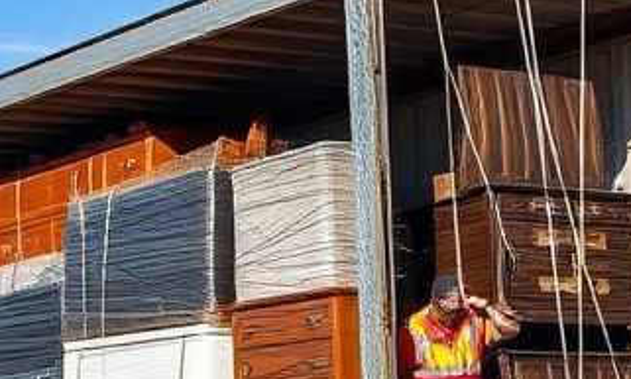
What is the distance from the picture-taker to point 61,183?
1252 cm

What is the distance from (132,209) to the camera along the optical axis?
434 inches

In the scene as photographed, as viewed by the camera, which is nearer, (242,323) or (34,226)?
(242,323)

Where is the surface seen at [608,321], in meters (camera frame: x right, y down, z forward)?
(1.57, 0.71, 9.94)

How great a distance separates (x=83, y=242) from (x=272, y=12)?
2.47 m

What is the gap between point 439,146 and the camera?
1152 cm

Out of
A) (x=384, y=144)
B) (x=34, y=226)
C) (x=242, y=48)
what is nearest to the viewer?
(x=384, y=144)

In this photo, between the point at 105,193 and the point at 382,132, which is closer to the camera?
the point at 382,132

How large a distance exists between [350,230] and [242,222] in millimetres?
873

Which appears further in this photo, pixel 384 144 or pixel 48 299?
pixel 48 299

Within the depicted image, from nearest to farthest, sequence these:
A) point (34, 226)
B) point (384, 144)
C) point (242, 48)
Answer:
point (384, 144)
point (242, 48)
point (34, 226)

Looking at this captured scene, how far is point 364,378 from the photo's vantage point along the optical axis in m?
8.85

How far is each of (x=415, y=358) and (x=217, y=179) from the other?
5.63 ft

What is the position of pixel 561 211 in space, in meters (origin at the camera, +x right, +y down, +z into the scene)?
(1.31, 0.12, 9.89)

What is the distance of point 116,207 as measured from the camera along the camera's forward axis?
1117cm

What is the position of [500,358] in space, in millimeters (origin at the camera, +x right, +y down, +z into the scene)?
(945, 865, 9419)

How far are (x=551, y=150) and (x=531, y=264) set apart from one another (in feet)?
2.40

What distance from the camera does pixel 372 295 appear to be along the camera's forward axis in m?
8.84

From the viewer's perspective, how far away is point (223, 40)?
1055cm

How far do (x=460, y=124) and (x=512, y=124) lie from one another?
0.28 meters

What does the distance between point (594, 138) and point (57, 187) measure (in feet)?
13.1

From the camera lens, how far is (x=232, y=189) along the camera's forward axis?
34.2 feet

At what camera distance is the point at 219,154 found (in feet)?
35.4
